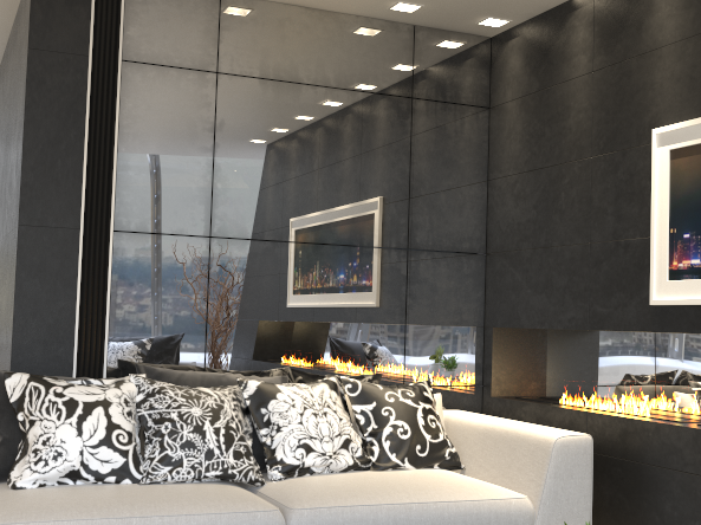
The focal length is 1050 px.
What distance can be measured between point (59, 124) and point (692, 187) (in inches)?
121

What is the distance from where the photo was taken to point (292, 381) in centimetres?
571

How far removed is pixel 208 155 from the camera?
559 cm

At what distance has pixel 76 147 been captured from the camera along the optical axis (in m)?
5.34

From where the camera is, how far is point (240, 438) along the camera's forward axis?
15.5 feet

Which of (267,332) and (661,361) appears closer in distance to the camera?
(661,361)

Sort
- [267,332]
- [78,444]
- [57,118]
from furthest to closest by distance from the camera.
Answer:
1. [267,332]
2. [57,118]
3. [78,444]

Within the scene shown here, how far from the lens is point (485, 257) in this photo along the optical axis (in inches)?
243

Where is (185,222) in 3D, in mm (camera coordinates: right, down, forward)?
(-859, -207, 5524)

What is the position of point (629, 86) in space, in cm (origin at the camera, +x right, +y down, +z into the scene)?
(134, -84, 494)

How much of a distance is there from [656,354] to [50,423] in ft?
9.54

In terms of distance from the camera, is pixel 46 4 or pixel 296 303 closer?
pixel 46 4

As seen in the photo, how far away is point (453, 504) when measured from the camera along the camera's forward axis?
14.8 feet

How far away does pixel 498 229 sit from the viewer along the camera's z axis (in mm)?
6053

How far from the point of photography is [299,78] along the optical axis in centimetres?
579

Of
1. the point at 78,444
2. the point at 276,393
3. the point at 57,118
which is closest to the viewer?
the point at 78,444

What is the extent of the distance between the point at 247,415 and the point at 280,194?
1331 millimetres

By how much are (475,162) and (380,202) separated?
67 cm

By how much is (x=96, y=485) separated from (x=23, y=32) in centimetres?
254

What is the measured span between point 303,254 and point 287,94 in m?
0.88

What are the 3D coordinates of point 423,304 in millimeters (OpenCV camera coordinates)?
(423, 241, 6011)

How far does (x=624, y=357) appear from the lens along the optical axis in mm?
5476
